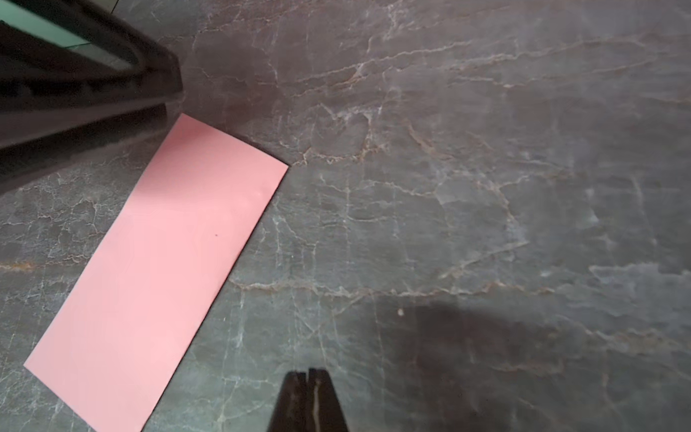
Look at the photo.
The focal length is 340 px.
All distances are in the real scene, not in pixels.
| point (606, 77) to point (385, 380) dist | 15.7 cm |
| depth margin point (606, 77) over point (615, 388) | 3.8 cm |
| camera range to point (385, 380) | 13.7 cm |
